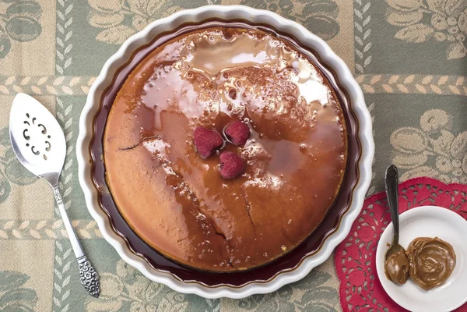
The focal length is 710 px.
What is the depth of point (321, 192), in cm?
67.0
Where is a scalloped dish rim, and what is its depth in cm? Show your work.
Position in the image: (254, 19)
Opposite edges: (79, 136), (370, 160)
Size in pixels = sqrt((370 - 79)^2 + (160 - 136)^2) = 292 px
Physical size ≈ 28.4 cm
Distance from the camera = focal length * physical size / size in pixels = 710 * 28.4 / 292 = 69.1 cm
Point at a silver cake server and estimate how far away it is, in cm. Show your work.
Position in the image: (47, 164)
Opposite edges: (20, 93), (96, 296)
Size in pixels = sqrt((96 - 20)^2 + (296 - 93)^2) = 217 px
Physical size ≈ 21.9 cm
Distance from the camera = focal length * physical size / size in pixels = 710 * 21.9 / 217 = 71.7 cm
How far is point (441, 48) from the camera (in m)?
0.733
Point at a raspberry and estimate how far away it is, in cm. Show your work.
Position in the image: (207, 141)
Opposite edges: (194, 131), (217, 148)
Size in pixels = sqrt((217 - 194)^2 + (148 - 131)^2) = 29 px
Physical size ≈ 2.6 cm
Distance from the camera = focal length * physical size / size in pixels = 710 * 2.6 / 29 = 63.7 cm
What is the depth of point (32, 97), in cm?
73.1
